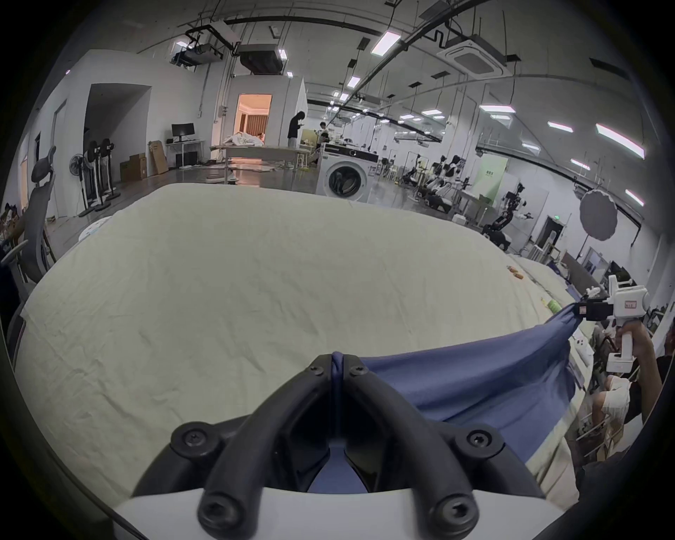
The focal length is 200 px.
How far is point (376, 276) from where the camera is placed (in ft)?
1.469

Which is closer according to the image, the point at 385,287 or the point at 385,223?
the point at 385,287

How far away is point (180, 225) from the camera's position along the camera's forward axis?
0.442 metres

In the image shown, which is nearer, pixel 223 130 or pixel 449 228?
pixel 449 228

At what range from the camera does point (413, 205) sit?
4.435 metres

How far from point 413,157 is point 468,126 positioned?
2.702 meters

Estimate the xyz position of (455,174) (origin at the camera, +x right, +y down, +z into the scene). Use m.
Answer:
(2.953, -2.398, 4.071)

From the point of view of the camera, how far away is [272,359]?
0.233m

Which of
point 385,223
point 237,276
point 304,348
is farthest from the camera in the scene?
point 385,223

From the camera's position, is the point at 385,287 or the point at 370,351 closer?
the point at 370,351

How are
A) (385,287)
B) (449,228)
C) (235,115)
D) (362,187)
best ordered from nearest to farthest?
1. (385,287)
2. (449,228)
3. (362,187)
4. (235,115)

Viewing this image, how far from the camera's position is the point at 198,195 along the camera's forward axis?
25.87 inches

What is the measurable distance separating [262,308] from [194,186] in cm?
87.4

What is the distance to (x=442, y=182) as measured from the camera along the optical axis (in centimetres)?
446.9

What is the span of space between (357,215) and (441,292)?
0.468 meters

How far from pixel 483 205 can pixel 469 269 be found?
17.338 ft

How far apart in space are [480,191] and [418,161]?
11.668 ft

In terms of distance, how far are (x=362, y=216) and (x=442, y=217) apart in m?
4.260

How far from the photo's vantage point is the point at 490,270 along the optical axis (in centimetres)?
65.6

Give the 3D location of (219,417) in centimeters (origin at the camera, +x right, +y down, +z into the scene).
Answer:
(-12.7, 15.8, 15.1)

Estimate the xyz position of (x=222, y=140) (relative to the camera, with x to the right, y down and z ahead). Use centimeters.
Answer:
(-384.5, -431.9, 494.2)

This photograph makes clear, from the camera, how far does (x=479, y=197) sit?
4.175 m

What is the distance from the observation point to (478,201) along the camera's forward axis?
421.6 cm
